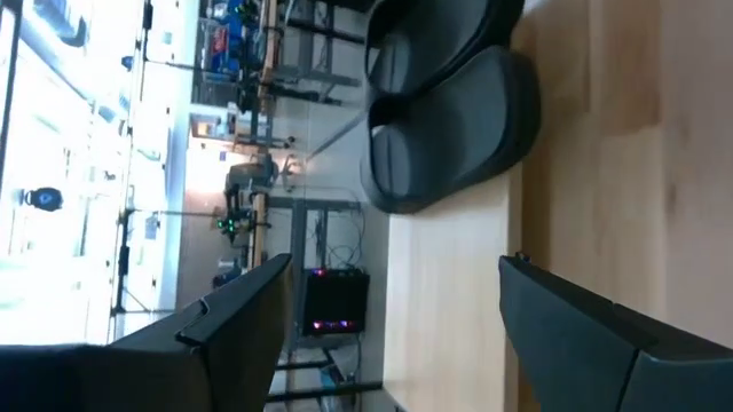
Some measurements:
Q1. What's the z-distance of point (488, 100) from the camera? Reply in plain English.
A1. From the viewpoint of this photo, point (488, 100) is 24.3 cm away.

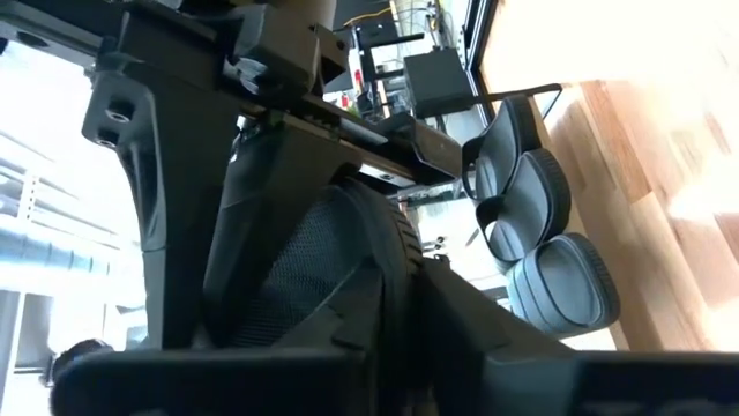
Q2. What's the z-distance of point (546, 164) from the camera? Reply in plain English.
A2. From the viewpoint of this photo, point (546, 164) is 37.7 cm away.

